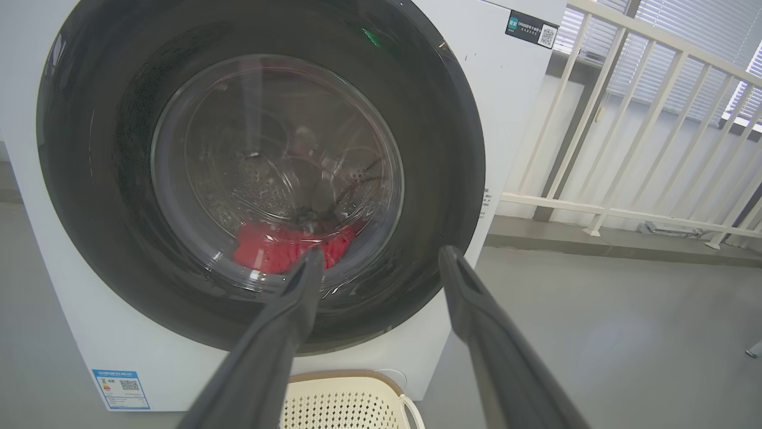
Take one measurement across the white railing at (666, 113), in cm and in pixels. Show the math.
Actual span ≈ 86.4 cm
Opposite edges: (630, 219), (690, 45)
Span in the image = sqrt((690 - 630)^2 + (219 - 45)^2) = 184 px
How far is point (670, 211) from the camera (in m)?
1.624
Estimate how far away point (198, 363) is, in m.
0.434
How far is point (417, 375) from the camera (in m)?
0.536
